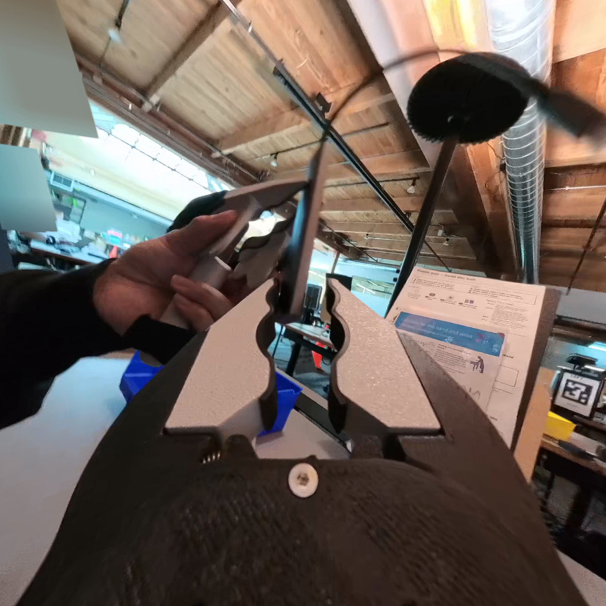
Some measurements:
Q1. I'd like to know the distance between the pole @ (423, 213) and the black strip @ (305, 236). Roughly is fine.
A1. About 1014 millimeters.

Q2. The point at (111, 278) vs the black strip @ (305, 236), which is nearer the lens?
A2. The black strip @ (305, 236), it seems.

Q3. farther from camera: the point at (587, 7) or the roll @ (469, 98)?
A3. The point at (587, 7) is further away.

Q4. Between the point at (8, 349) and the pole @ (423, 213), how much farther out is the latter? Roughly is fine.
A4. It's 797 millimeters farther away.

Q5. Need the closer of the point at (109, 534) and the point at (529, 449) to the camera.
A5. The point at (109, 534) is closer.

